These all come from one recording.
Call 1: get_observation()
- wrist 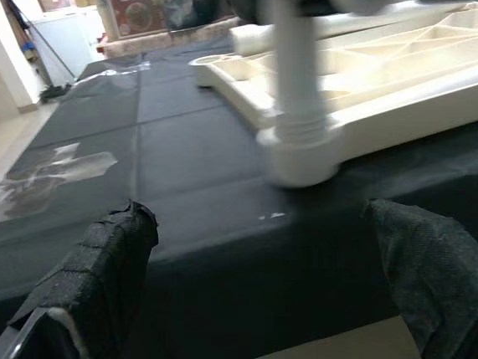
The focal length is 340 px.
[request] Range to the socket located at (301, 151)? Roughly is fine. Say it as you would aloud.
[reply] twenty centimetres
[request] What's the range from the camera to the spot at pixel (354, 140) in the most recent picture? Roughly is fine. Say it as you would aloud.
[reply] twenty-three centimetres
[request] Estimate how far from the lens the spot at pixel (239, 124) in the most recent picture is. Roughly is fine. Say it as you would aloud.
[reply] thirty-nine centimetres
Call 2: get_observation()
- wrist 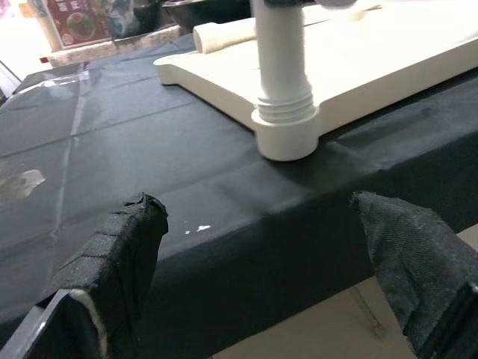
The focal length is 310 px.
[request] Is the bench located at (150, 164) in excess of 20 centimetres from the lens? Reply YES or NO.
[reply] YES
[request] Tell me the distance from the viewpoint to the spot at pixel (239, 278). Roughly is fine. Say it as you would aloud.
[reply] nineteen centimetres
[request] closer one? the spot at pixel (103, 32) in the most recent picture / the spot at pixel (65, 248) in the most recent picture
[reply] the spot at pixel (65, 248) in the most recent picture
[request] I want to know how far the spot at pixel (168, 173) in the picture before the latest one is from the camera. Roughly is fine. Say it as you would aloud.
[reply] thirty-one centimetres
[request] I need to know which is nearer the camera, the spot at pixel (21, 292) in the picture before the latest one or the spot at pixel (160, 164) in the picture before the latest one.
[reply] the spot at pixel (21, 292) in the picture before the latest one
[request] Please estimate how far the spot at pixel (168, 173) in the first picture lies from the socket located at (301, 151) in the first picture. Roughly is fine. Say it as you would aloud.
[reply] fifteen centimetres
